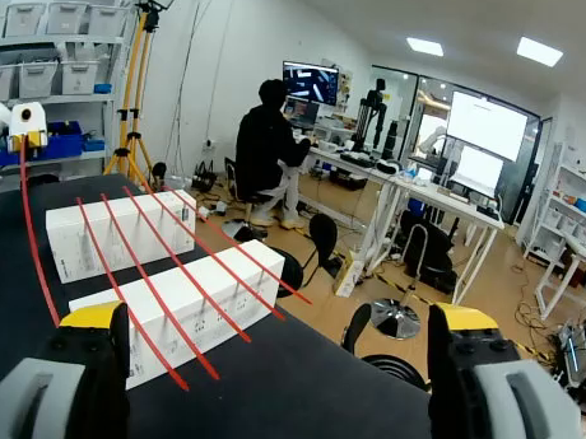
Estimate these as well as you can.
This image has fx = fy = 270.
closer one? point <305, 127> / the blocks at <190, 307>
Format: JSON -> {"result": "blocks at <190, 307>"}
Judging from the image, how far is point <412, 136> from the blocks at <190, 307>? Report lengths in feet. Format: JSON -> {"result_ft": 20}
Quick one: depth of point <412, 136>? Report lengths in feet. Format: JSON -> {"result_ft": 18}
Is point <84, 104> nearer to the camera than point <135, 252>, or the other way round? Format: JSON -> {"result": "point <135, 252>"}
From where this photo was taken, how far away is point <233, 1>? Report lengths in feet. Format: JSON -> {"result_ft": 7}
